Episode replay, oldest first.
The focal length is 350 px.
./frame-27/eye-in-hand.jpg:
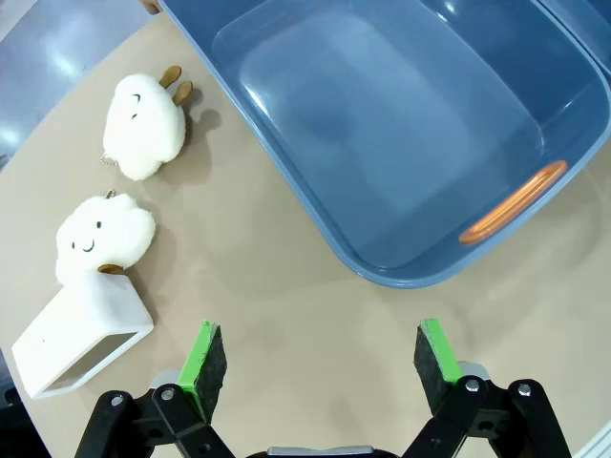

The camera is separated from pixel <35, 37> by 134 cm.
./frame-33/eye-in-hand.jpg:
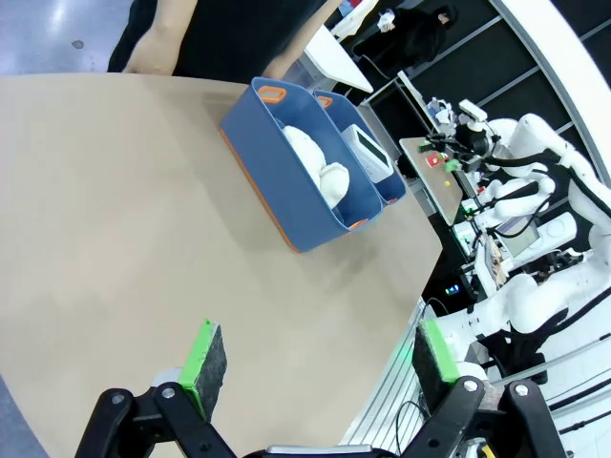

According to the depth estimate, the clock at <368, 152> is 69 cm from the camera.
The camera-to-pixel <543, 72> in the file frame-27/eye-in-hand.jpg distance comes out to 19 cm.
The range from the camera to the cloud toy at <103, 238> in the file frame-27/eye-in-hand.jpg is 23 cm.
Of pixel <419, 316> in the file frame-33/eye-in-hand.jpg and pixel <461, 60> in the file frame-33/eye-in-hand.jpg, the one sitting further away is pixel <461, 60> in the file frame-33/eye-in-hand.jpg.
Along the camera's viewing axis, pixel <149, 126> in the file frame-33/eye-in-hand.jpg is 42 cm out.
